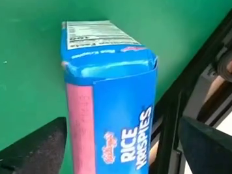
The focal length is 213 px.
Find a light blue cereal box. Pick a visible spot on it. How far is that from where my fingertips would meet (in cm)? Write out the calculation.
Where the fingertips would meet: pixel (128, 128), depth ≈ 10.9 cm
Light blue cereal box: pixel (109, 112), depth ≈ 9.8 cm
Forward = object depth - fingertip depth = 9.8 - 10.9 = -1.1 cm
Right of the fingertips ≈ -0.9 cm
Down from the fingertips ≈ -0.9 cm
Total distance = sqrt(forward^2 + right^2 + down^2) = sqrt((-1.1)^2 + (-0.9)^2 + (-0.9)^2) = 1.7 cm
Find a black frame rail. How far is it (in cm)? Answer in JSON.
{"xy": [207, 73], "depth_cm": 21.6}
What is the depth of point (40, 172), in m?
0.073
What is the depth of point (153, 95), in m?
0.107
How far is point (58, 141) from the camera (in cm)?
9.0
